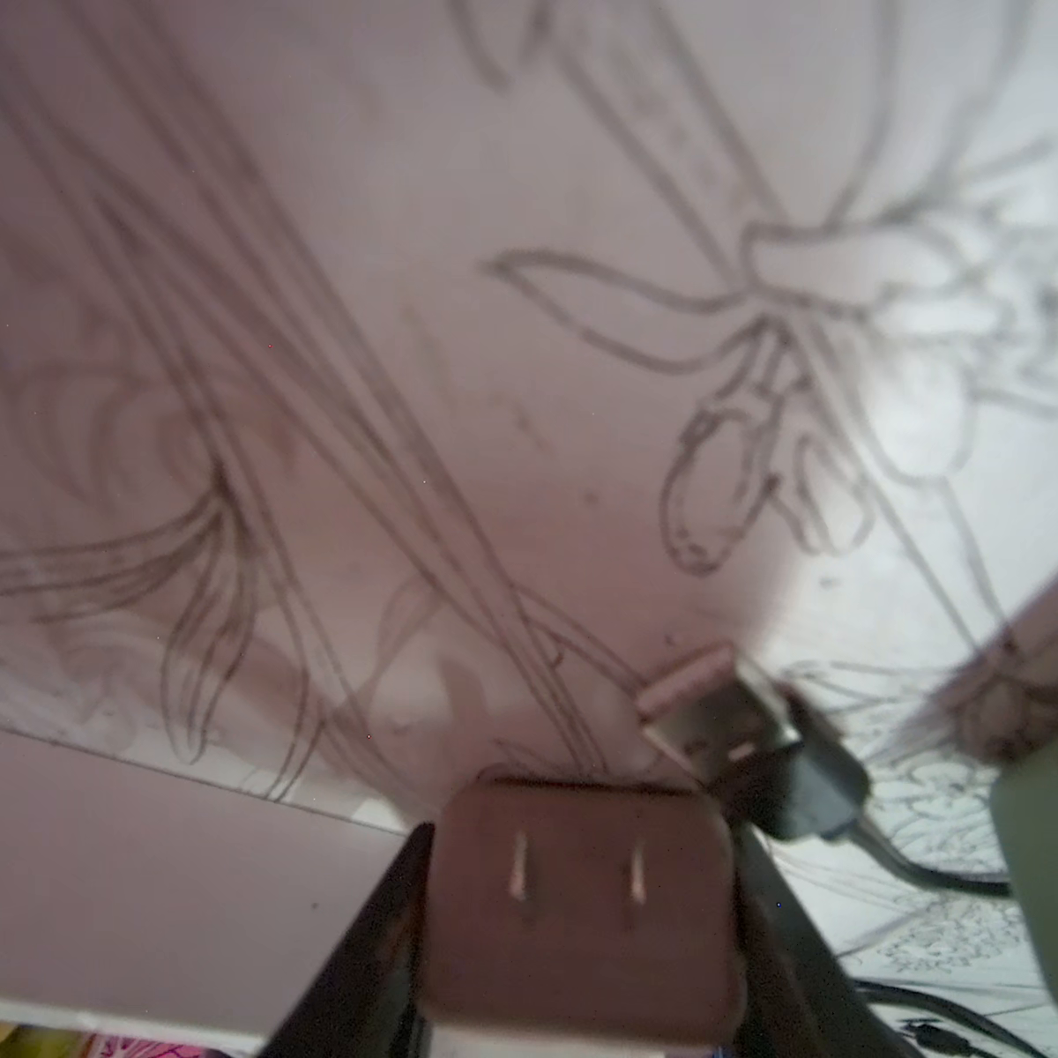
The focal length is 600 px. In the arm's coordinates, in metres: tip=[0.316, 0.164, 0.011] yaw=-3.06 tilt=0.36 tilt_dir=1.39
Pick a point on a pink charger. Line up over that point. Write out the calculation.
Pink charger: pixel (574, 906)
Spot straight below the gripper: (585, 816)
Error right in the picture: about -0.001 m
Error up in the picture: about 0.018 m (as if seen from straight overhead; perspective puts the point's pixel below the landing spot)
Picture right, in the arm's axes = (cos(yaw), sin(yaw)) = (cos(-3.06), sin(-3.06)) = (-0.997, -0.082)
Picture up, in the arm's axes = (-sin(yaw), cos(yaw)) = (0.082, -0.997)
Move = error right * picture right + error up * picture up = -0.001 * (-0.997, -0.082) + 0.018 * (0.082, -0.997) = (0.002, -0.018) m
Goal = tip + move = (0.316, 0.164) + (0.002, -0.018) = (0.318, 0.146) m
Distance to move = sqrt(0.002^2 + (-0.018)^2) = 0.018 m
Lined up before the move (within 0.02 m)? 0.018 < 0.02, so yes
